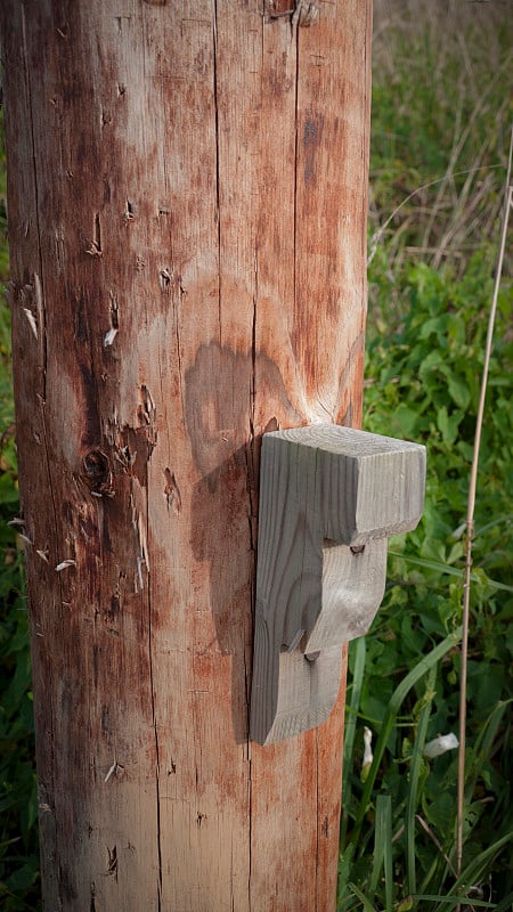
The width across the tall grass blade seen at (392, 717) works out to 0.7 cm.
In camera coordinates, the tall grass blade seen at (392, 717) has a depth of 84.9 cm.
